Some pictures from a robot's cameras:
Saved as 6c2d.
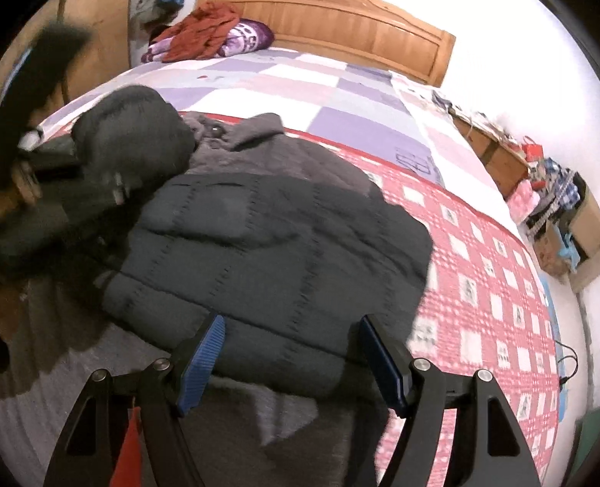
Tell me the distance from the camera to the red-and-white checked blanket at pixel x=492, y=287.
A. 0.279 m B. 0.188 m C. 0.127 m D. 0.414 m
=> A
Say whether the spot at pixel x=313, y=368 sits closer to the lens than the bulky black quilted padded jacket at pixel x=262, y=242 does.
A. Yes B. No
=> A
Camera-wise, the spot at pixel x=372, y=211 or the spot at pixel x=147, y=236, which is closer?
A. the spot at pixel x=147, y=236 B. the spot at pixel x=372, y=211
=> A
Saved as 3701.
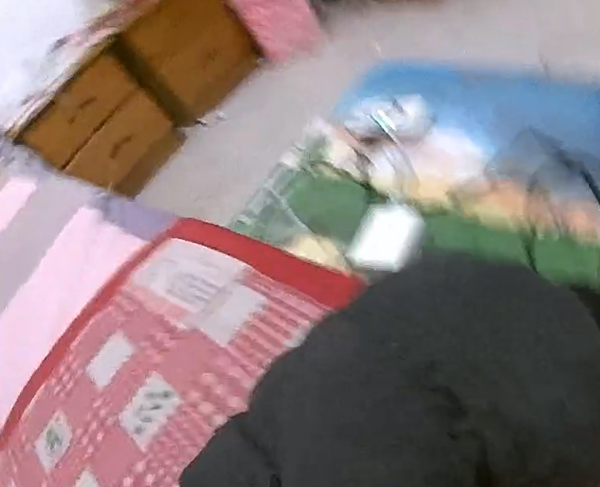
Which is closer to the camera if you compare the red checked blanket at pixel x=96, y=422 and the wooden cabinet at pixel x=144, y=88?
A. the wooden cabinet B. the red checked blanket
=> B
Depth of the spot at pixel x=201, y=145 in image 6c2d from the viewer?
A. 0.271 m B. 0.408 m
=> A
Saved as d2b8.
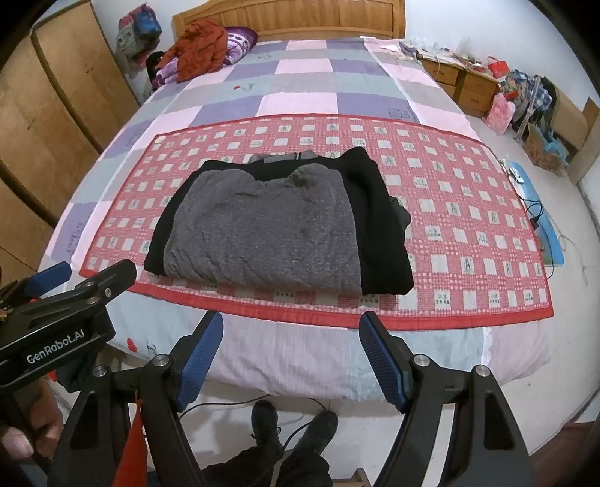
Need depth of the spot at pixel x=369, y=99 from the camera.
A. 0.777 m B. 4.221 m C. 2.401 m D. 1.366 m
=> A
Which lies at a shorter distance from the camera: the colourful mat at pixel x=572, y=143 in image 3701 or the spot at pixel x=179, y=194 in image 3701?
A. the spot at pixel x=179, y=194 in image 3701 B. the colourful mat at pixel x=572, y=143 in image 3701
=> B
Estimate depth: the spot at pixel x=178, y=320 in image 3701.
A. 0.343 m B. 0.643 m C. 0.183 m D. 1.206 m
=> A
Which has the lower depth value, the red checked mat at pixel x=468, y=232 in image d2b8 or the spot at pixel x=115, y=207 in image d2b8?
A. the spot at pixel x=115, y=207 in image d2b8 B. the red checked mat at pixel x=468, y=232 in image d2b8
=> B
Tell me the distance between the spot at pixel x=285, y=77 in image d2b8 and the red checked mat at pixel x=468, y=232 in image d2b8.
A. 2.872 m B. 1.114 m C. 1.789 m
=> B
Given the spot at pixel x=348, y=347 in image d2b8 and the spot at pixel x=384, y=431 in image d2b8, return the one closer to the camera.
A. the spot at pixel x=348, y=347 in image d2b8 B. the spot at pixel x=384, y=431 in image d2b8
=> A
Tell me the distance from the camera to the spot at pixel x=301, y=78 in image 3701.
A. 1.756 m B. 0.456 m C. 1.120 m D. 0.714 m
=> A
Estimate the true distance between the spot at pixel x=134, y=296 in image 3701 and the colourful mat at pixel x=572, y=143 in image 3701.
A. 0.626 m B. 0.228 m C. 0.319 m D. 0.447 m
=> D
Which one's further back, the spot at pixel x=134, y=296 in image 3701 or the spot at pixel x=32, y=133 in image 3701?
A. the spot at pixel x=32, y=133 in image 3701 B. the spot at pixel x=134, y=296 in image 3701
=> A
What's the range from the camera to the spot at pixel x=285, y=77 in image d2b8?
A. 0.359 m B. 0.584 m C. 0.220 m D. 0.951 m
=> D
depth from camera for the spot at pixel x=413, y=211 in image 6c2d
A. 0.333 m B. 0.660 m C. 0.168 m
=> A
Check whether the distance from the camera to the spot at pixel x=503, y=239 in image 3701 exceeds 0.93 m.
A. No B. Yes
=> A
